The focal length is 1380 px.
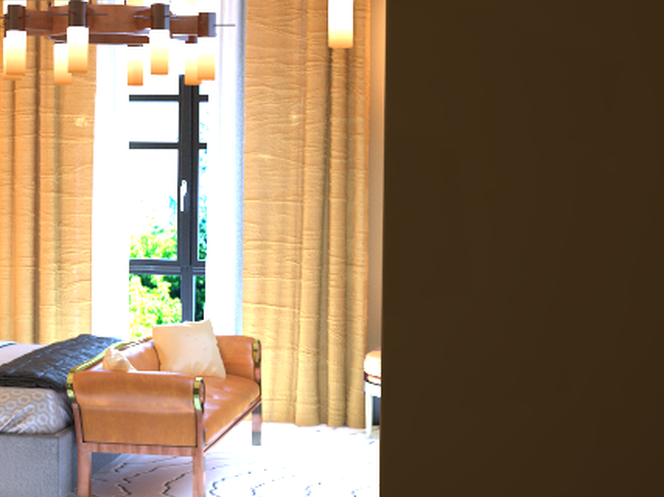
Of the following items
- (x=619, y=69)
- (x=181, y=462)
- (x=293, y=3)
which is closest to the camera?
(x=619, y=69)

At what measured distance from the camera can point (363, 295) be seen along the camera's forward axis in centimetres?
813

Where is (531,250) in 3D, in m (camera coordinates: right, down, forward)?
(0.49, 0.00, 3.44)

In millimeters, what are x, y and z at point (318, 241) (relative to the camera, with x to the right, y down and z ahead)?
(-85, -43, 8140)

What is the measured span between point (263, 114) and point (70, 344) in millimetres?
1935

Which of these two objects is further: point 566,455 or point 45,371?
point 45,371

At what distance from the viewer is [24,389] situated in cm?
616

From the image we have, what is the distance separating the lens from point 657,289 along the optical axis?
341 centimetres

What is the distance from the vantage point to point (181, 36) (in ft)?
22.1

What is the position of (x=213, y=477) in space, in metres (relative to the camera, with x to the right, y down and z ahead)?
(-0.58, 1.13, 6.80)

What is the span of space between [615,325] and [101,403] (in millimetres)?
3275

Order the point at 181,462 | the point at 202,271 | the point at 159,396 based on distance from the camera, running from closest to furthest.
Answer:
the point at 159,396 → the point at 181,462 → the point at 202,271

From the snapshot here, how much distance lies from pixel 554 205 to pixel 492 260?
0.67 ft

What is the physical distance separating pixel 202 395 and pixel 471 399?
2859mm

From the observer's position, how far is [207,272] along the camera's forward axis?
836 centimetres

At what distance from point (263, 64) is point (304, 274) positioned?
127 centimetres

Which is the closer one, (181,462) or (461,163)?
(461,163)

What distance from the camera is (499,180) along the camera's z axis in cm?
344

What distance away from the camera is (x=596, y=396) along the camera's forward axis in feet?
11.3

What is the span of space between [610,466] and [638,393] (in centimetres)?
19

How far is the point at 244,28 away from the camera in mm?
8283

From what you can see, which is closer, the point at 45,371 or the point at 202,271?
the point at 45,371

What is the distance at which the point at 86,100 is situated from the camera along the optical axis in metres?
8.33
